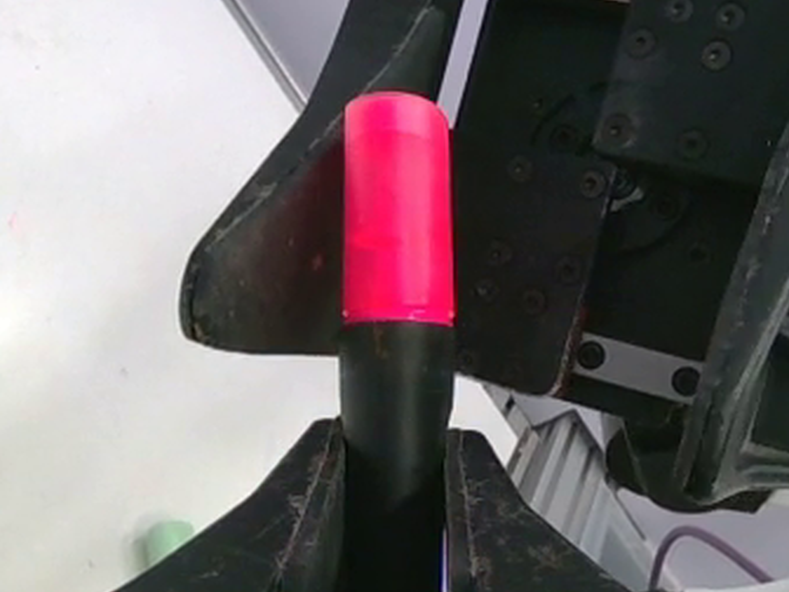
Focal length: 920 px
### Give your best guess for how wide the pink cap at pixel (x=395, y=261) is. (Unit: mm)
15 millimetres

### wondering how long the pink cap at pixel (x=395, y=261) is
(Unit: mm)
34 millimetres

